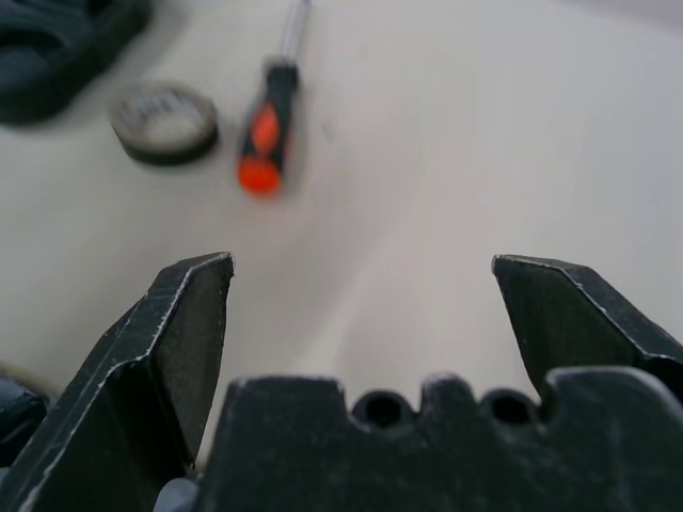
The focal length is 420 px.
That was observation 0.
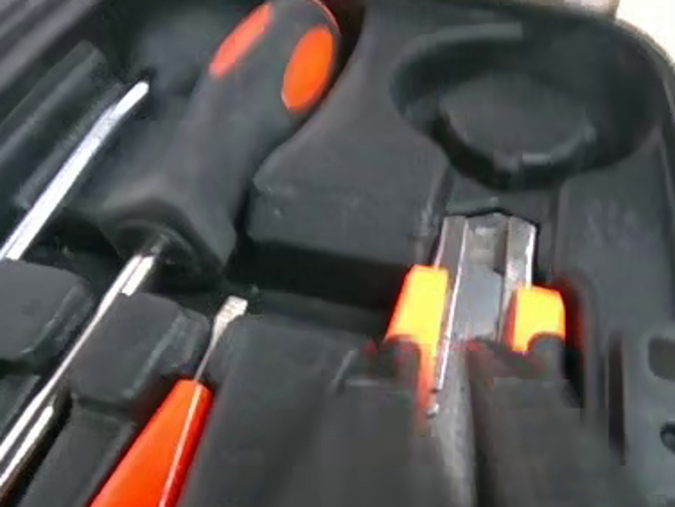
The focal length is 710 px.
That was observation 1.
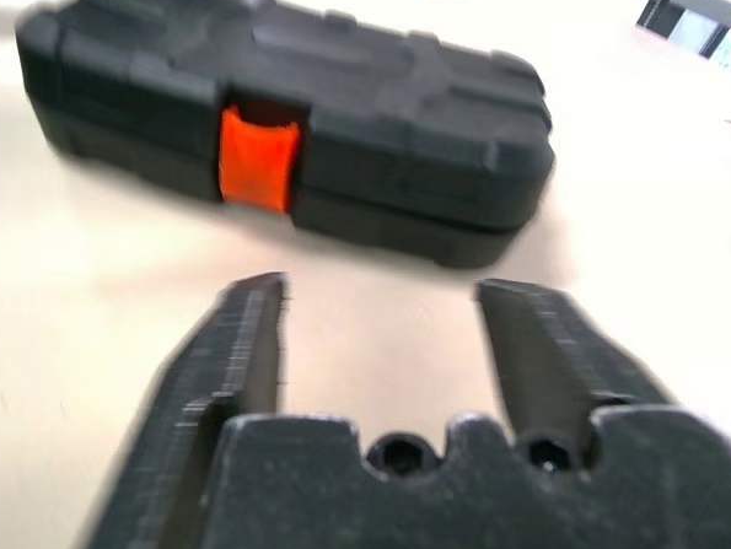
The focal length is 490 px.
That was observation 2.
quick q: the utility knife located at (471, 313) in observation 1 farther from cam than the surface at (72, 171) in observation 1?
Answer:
No.
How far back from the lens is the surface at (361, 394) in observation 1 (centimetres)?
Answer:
8.3
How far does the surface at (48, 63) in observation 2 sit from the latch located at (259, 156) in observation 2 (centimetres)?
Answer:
9.4
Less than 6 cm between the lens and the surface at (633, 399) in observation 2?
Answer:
No.
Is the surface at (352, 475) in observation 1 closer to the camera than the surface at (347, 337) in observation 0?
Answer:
Yes.
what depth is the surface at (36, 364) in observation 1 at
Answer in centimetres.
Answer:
10.8
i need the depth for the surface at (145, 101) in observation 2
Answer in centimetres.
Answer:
18.9
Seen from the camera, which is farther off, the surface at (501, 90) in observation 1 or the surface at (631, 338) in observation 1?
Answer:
surface at (501, 90) in observation 1
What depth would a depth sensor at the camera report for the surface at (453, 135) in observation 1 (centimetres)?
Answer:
15.2
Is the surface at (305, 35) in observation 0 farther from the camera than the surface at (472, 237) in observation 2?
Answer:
Yes.
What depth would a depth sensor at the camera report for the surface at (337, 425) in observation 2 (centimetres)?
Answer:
6.4
